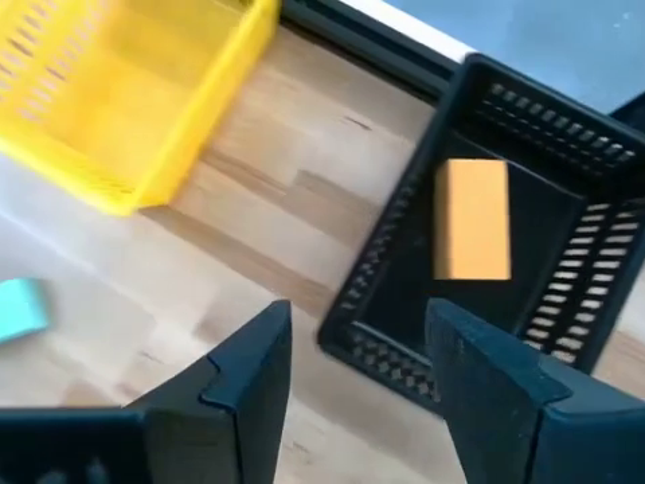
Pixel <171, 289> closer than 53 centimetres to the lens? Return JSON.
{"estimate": true}
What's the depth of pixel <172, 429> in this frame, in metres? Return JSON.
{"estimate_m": 0.04}
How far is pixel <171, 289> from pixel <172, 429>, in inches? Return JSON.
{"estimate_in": 9}
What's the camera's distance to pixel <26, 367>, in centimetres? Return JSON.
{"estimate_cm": 24}
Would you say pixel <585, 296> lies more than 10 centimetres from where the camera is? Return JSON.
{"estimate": true}
